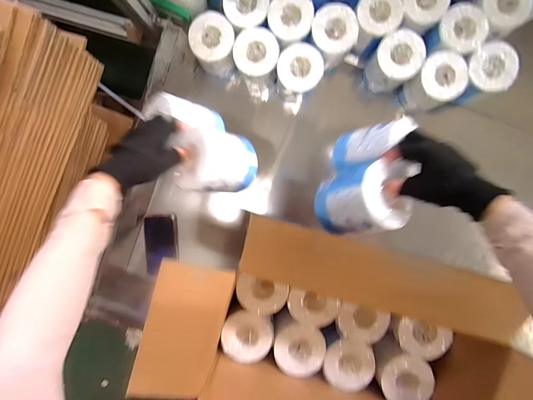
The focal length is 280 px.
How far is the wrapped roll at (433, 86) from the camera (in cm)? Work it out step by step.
Endpoints: (460, 55), (409, 114)
Real size ≈ 17.3 cm
Apparent size = √((460 - 409)² + (114 - 55)²) = 78 px
Depth = focal length × real size / apparent size = 280 × 17.3 / 78 = 62.1 cm
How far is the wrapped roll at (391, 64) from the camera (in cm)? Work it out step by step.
Endpoints: (413, 31), (374, 93)
Real size ≈ 16.5 cm
Apparent size = √((413 - 374)² + (93 - 31)²) = 73 px
Depth = focal length × real size / apparent size = 280 × 16.5 / 73 = 63.3 cm
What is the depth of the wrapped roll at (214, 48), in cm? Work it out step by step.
Endpoints: (211, 10), (211, 74)
Real size ≈ 14.5 cm
Apparent size = 74 - 10 = 64 px
Depth = focal length × real size / apparent size = 280 × 14.5 / 64 = 63.4 cm
